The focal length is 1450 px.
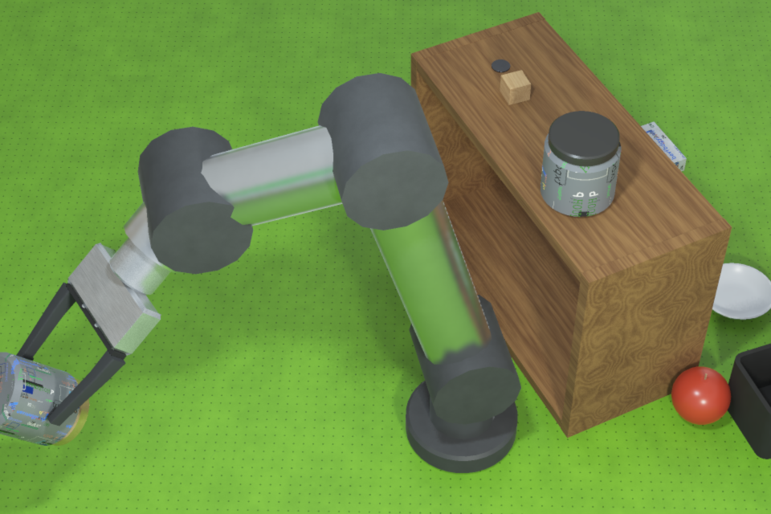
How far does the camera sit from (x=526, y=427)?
1.86m

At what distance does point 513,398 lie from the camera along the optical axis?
5.702 ft

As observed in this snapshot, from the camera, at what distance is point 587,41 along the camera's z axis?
2.38m

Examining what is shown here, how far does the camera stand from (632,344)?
69.44 inches

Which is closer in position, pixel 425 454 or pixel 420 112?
pixel 420 112

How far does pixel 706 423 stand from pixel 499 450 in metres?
0.27

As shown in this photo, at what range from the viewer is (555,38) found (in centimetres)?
191.7

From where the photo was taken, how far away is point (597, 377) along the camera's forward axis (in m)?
1.78

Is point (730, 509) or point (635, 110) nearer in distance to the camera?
point (730, 509)

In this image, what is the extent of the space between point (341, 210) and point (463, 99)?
35.6 cm

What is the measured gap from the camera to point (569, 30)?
2.40 m

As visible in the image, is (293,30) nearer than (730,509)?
No

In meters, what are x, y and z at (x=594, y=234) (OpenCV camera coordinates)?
(0.242, -0.026, 1.680)

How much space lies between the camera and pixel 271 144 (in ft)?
4.91

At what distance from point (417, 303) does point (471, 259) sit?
17.37 inches

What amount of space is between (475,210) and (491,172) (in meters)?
0.06

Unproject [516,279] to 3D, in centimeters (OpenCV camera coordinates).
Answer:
(18.1, 3.1, 201.1)
